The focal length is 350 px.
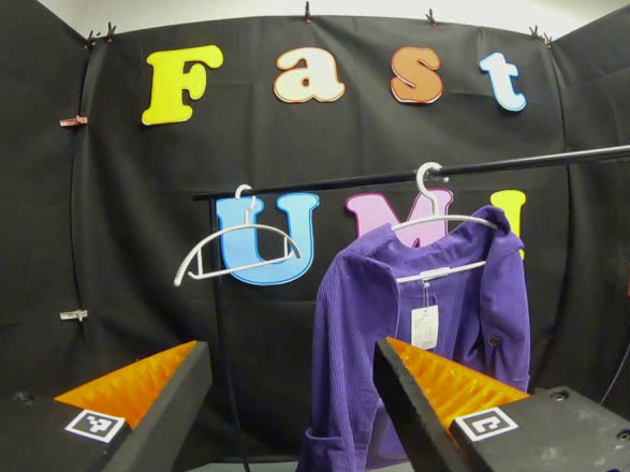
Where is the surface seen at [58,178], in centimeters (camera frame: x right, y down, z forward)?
(-81.6, -17.3, 86.0)

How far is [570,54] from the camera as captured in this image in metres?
0.959

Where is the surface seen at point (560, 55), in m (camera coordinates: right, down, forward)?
(1.121, -0.826, 1.021)

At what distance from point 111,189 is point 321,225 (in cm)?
70.1

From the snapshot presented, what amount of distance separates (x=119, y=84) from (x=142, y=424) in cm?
124.4

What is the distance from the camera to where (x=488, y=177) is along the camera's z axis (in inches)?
42.03

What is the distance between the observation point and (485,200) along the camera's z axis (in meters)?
1.071

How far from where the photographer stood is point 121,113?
3.114 feet

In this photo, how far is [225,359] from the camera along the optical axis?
1.054 m

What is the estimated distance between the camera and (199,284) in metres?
1.046

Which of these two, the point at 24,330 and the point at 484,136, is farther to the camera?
the point at 484,136

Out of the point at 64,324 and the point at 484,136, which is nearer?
the point at 64,324

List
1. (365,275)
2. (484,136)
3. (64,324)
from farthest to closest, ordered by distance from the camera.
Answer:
(484,136), (64,324), (365,275)

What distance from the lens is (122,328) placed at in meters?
1.024

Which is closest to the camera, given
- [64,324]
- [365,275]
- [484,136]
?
[365,275]

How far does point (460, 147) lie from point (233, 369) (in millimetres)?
1151

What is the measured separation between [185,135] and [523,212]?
3.986ft

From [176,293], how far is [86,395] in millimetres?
1034

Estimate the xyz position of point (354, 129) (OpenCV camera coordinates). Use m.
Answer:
(0.131, -0.383, 1.040)

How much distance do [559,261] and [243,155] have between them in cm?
128.0

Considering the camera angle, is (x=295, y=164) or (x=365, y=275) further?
(x=295, y=164)

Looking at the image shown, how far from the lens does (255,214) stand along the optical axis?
40.15 inches

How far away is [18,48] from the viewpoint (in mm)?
558
